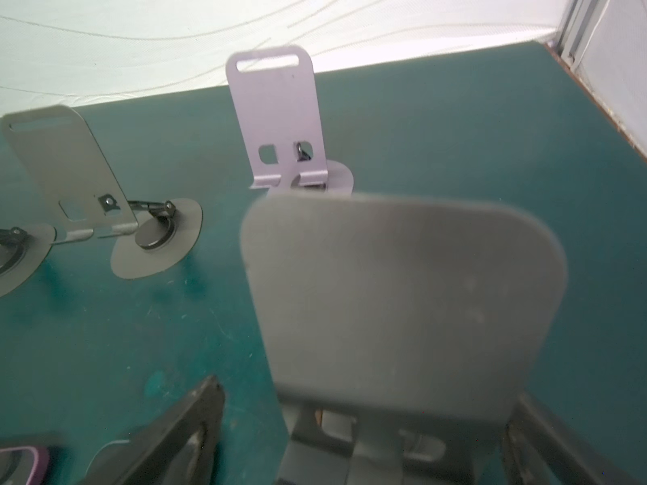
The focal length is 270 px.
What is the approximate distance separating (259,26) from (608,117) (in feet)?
1.394

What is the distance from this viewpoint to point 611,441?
12.2 centimetres

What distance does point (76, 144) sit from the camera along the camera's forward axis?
0.195m

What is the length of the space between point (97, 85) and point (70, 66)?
33 millimetres

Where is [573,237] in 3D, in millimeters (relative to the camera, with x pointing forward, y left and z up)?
(179, -183, 3)

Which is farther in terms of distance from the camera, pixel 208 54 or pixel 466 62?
pixel 208 54

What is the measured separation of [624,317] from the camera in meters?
0.146

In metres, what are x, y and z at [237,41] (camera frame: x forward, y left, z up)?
(0.398, 0.119, 0.269)

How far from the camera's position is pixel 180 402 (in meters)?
0.084

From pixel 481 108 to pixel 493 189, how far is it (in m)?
0.115

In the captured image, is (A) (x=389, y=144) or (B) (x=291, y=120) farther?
(A) (x=389, y=144)

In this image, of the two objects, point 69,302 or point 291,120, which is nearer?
point 291,120

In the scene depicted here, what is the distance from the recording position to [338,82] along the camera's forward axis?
36.6 cm

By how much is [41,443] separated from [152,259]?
124 millimetres

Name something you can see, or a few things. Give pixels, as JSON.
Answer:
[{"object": "purple case", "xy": [0, 464]}, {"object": "bare grey stand plate", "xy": [403, 294]}]

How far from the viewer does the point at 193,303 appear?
0.225 metres

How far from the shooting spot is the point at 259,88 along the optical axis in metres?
0.186

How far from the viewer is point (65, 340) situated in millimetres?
234
